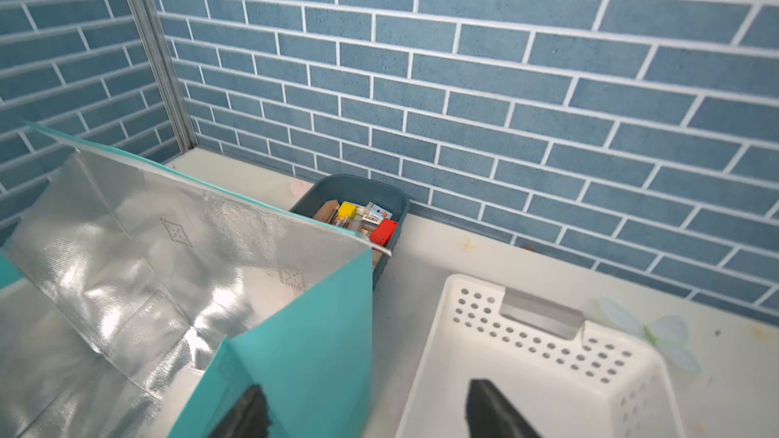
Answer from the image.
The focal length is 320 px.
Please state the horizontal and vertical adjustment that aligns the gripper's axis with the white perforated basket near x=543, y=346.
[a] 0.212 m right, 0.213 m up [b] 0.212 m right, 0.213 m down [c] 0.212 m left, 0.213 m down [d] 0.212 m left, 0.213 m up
b
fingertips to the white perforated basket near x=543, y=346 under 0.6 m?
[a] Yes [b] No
a
